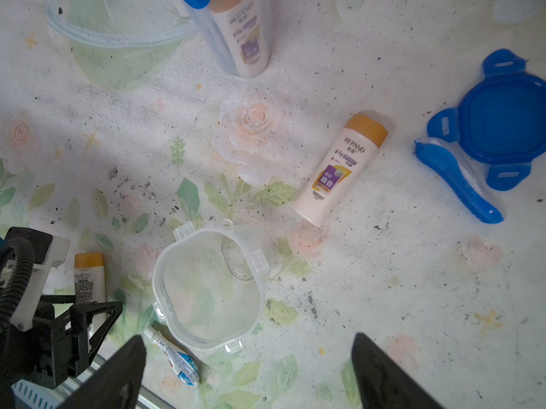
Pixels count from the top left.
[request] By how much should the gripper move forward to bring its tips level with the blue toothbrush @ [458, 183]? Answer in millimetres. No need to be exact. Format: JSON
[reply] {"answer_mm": 164}
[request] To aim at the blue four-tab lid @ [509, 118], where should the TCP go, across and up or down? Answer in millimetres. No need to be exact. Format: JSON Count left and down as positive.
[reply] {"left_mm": -261, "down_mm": -63}
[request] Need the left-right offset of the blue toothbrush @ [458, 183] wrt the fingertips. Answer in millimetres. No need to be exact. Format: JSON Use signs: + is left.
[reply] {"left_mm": -216}
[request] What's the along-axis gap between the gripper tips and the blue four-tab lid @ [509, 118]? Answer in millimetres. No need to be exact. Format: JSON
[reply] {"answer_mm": 186}
